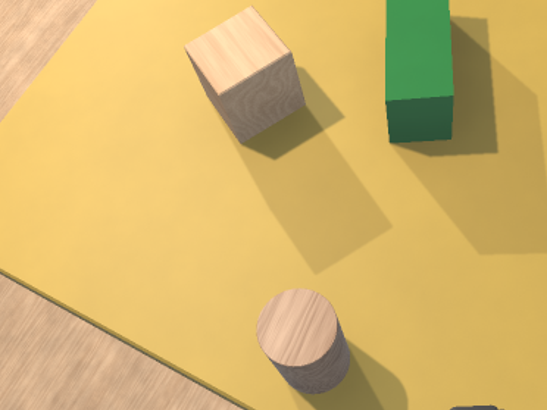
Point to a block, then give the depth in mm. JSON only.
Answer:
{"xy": [418, 55], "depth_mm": 434}

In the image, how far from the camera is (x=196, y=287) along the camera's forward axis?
1.433ft

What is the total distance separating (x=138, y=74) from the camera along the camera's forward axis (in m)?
0.549

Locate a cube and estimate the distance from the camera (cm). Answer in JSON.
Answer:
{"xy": [247, 74], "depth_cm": 44.4}

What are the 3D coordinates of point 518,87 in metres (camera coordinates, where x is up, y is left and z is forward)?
(0.082, -0.172, 0.461)

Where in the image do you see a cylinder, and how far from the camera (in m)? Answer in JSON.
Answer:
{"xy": [303, 340], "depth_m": 0.338}

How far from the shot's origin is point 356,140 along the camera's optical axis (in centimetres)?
46.8

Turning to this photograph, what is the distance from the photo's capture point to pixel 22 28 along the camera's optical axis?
190.3cm

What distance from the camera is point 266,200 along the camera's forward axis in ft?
1.507

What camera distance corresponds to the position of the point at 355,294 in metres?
0.409

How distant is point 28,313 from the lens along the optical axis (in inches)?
55.84

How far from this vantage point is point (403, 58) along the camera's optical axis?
435 millimetres
